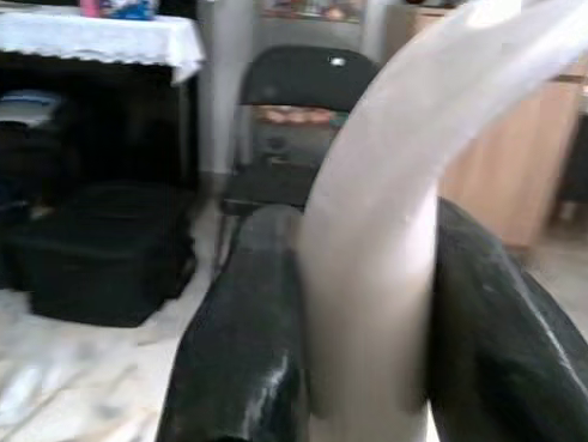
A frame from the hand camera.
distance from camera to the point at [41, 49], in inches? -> ~52.8 inches
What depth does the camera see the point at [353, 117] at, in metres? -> ~0.075 metres
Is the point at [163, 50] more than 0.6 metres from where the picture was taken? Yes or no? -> yes
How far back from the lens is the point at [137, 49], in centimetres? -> ~133.5 centimetres
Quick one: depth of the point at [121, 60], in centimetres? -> ~134.7 centimetres
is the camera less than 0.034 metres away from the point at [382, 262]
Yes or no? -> no
